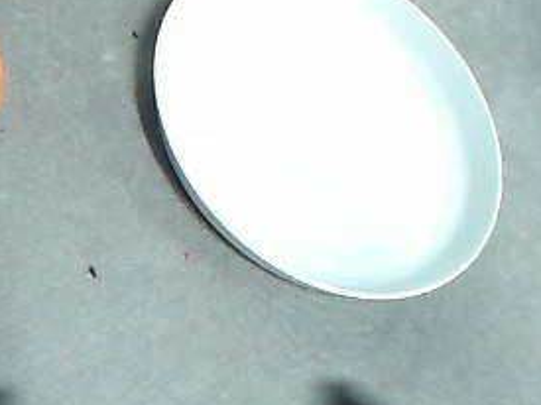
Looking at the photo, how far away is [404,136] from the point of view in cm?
46.3

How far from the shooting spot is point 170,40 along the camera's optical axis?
0.404 m

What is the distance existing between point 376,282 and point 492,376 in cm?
7.3

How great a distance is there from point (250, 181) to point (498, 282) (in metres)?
0.139

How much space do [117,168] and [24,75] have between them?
5.7 centimetres

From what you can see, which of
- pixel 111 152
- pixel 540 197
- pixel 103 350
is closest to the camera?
pixel 103 350

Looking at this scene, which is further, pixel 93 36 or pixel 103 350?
pixel 93 36

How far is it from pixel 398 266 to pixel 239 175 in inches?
3.40

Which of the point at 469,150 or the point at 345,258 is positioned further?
the point at 469,150

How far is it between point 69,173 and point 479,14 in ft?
0.935

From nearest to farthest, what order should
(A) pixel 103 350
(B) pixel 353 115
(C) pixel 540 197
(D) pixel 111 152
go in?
(A) pixel 103 350 < (D) pixel 111 152 < (B) pixel 353 115 < (C) pixel 540 197

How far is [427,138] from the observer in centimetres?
47.1

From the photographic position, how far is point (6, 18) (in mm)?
384

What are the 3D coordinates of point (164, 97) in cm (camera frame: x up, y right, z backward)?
(4.7, -4.7, -39.3)

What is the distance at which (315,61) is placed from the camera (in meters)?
0.456

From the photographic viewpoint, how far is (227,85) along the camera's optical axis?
42.1 cm

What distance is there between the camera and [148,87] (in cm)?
40.5

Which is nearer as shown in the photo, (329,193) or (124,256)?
(124,256)

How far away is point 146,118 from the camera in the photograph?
39.8 centimetres

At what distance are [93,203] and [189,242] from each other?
4.5cm

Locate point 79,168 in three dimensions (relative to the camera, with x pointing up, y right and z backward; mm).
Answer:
(15, -80, -371)

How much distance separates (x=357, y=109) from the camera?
45.6 centimetres

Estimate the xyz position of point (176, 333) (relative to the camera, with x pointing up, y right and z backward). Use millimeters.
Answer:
(-53, -38, -361)
